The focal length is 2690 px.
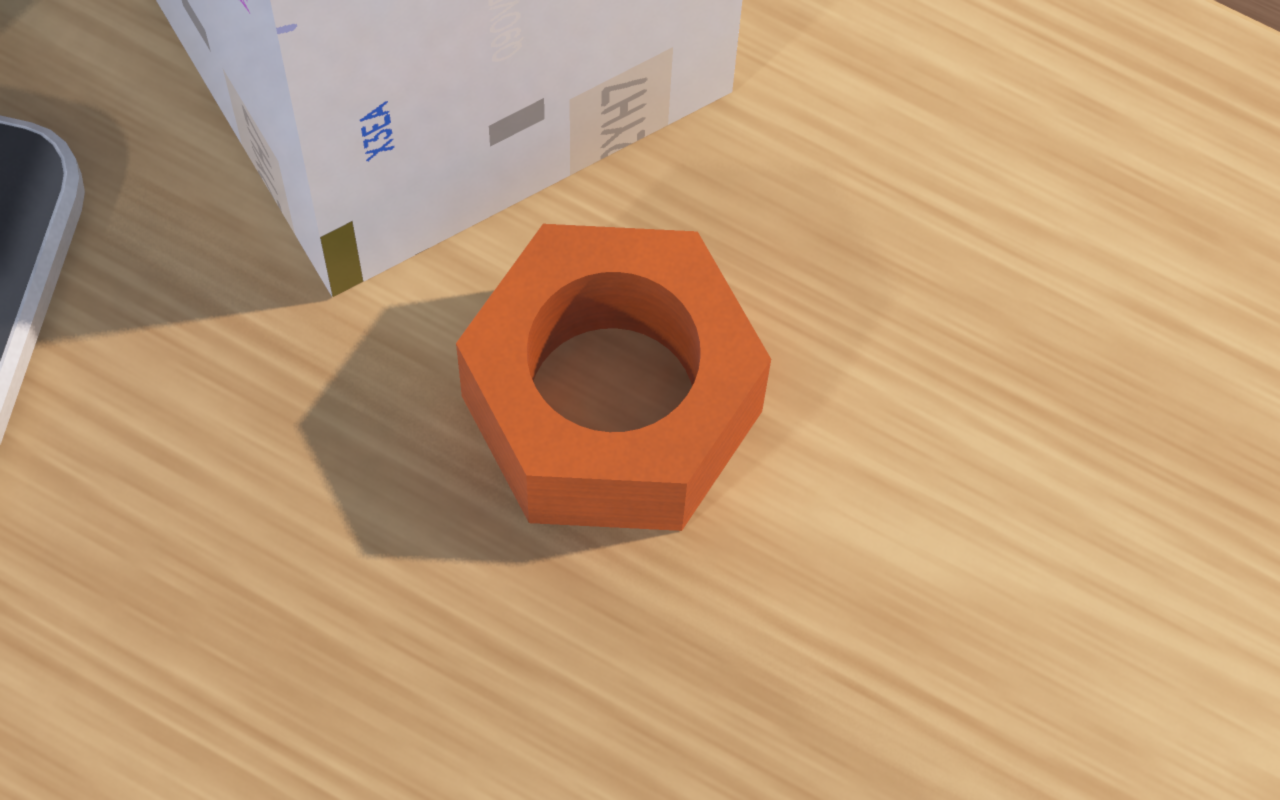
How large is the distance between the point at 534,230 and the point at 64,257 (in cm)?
7.0

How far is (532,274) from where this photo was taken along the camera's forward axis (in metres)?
0.383

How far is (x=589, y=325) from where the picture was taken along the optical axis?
400 mm

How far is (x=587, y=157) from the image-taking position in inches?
16.08

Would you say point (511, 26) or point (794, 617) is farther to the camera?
point (794, 617)

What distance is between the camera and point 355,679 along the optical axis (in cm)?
38.1

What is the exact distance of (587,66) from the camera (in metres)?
0.382

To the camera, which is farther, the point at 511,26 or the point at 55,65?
the point at 55,65

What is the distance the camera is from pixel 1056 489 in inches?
15.52

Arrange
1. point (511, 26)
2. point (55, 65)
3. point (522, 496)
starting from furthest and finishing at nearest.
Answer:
point (55, 65) → point (522, 496) → point (511, 26)

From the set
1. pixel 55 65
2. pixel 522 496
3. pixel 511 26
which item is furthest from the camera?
pixel 55 65

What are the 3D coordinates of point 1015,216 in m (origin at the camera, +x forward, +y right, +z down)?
(0.411, 0.057, -0.028)

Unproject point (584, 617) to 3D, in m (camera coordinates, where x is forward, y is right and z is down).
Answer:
(0.386, -0.008, 0.031)

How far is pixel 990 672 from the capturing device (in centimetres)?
38.4

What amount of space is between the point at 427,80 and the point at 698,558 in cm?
8.1

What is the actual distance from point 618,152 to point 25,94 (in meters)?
0.092

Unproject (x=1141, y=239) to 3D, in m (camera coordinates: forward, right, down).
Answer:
(0.410, 0.076, -0.024)

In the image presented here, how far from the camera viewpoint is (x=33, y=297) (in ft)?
1.293

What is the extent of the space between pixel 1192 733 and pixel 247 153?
164 millimetres

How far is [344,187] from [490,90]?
2.4 centimetres

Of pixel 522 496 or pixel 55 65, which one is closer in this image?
pixel 522 496

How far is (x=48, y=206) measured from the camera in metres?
0.399

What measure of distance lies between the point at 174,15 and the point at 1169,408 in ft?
0.528
